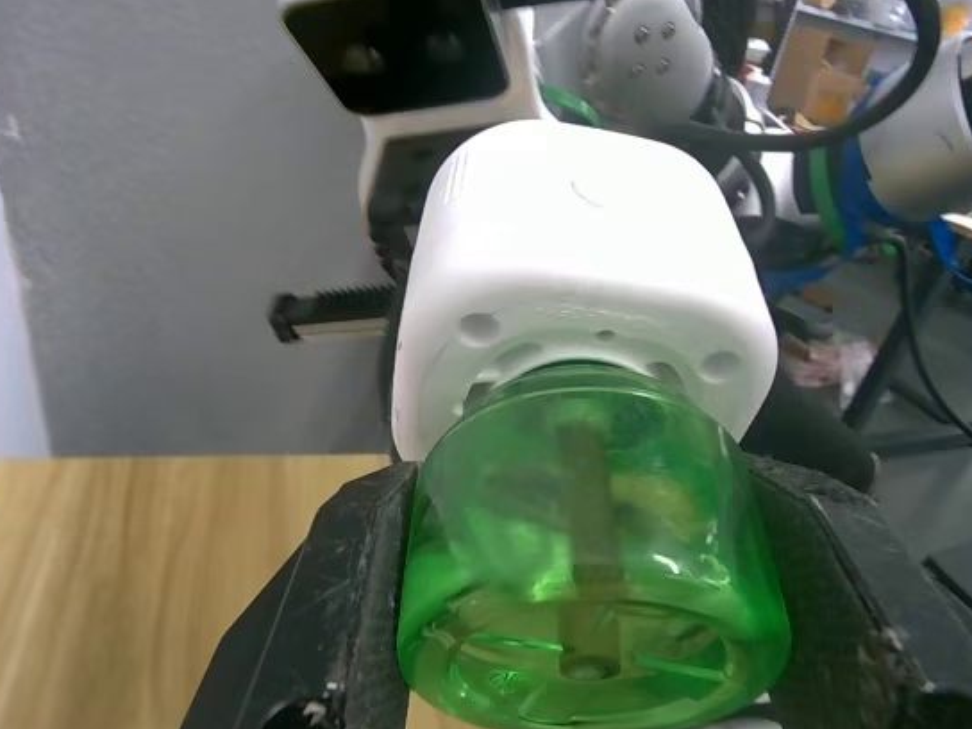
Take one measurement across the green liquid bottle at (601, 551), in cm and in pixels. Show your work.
True size ≈ 4.0 cm
Edges: (410, 551), (767, 551)
Size in pixels = 767 - 410 = 357 px
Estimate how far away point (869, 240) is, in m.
0.326
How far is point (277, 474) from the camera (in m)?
0.546
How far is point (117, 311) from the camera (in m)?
0.692
